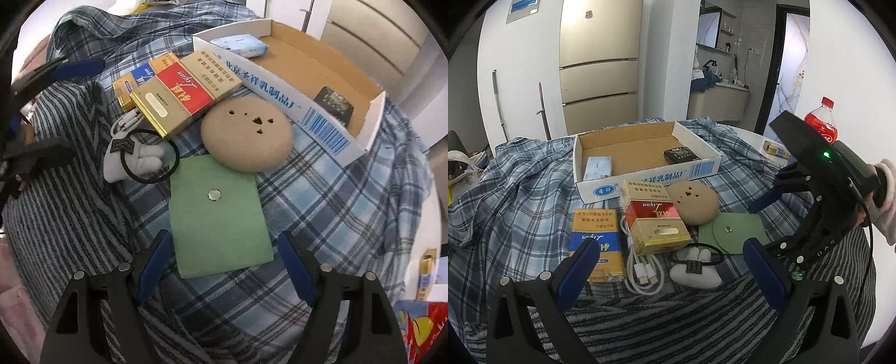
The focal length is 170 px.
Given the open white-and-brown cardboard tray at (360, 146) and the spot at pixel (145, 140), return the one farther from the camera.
The spot at pixel (145, 140)
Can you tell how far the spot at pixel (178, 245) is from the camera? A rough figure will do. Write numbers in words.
One hundred eighteen millimetres
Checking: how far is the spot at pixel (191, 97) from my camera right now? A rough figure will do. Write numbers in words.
One hundred twenty-eight millimetres
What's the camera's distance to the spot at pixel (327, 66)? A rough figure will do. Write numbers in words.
One hundred ninety-nine millimetres
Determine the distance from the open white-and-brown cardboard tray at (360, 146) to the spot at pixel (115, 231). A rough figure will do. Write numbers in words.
Two hundred seven millimetres
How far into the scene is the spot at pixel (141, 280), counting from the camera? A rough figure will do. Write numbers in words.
Sixty-six millimetres
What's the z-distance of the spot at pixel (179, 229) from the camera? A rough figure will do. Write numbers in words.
One hundred twenty-two millimetres
